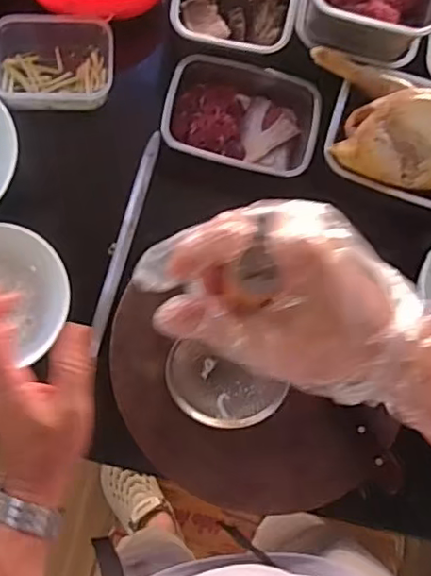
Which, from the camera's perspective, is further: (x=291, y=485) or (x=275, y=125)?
(x=275, y=125)

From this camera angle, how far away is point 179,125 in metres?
0.73

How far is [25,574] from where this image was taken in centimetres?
40.6

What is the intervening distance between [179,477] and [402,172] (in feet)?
1.36

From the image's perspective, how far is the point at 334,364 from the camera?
12.87 inches

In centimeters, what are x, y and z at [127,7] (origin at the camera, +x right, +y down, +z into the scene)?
(-11.2, -35.2, 70.0)

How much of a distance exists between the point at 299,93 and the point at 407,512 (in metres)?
0.49

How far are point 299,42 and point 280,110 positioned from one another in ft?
0.27

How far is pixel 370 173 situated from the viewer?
0.68m

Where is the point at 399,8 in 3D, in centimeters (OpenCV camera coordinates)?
(20.6, -32.4, 70.2)

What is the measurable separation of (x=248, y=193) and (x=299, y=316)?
20.22 inches

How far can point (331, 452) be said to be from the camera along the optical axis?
676 mm

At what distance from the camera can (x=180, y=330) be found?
0.32 metres

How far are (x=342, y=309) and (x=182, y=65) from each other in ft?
1.61

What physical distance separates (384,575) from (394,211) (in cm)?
41.8

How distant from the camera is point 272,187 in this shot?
2.604 feet

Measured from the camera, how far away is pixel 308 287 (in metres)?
0.31

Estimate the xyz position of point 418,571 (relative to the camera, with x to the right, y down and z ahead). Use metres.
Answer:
(0.425, 0.615, 1.398)

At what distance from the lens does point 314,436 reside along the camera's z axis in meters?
0.67
